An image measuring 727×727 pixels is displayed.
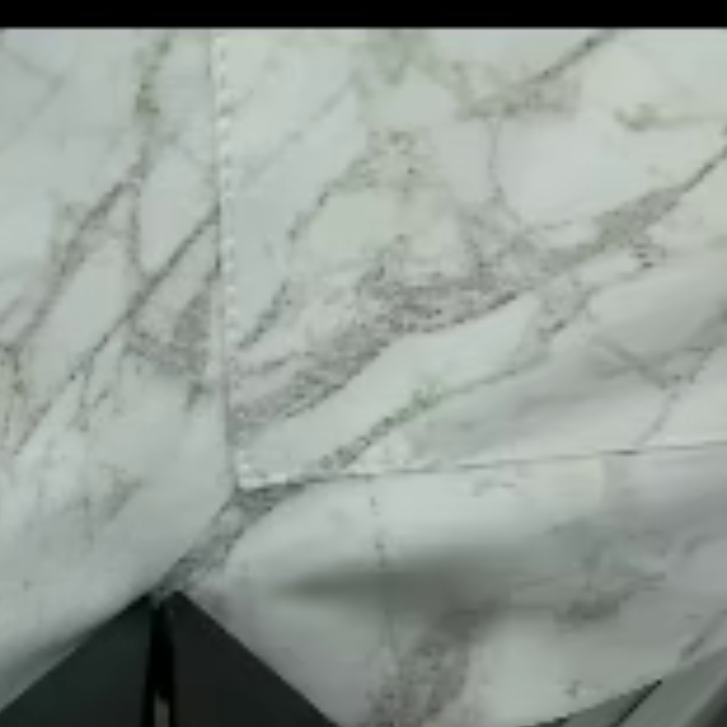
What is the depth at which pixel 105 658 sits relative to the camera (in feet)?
0.43

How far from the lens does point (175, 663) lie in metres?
0.13

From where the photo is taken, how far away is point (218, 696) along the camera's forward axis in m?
0.12

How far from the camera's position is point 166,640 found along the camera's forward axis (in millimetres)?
141

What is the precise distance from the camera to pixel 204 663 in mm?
133

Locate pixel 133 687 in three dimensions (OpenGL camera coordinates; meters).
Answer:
(-0.026, -0.037, -0.125)

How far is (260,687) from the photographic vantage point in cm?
12.6

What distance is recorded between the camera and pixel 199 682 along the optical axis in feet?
0.41

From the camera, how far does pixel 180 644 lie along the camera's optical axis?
0.452ft

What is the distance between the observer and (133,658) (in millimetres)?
133
